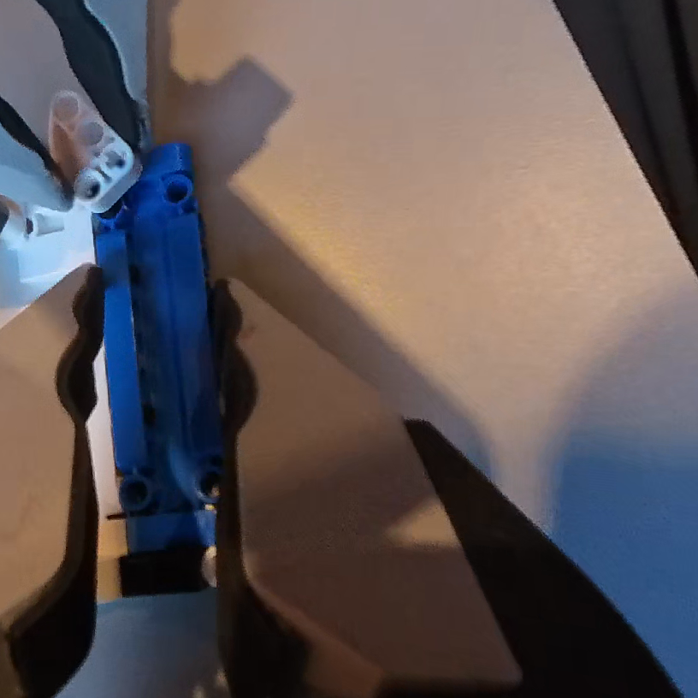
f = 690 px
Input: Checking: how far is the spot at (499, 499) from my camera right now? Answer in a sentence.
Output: From the viewpoint of this photo, the spot at (499, 499) is 0.090 m away.
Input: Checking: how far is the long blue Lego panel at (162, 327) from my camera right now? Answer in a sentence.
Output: From the viewpoint of this photo, the long blue Lego panel at (162, 327) is 0.138 m away.
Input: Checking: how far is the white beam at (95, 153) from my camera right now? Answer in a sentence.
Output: From the viewpoint of this photo, the white beam at (95, 153) is 0.132 m away.
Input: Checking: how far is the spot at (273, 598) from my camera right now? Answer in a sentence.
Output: From the viewpoint of this photo, the spot at (273, 598) is 0.071 m away.
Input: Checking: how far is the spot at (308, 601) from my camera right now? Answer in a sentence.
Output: From the viewpoint of this photo, the spot at (308, 601) is 0.072 m away.
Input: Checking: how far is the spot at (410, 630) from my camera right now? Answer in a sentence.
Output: From the viewpoint of this photo, the spot at (410, 630) is 0.072 m away.
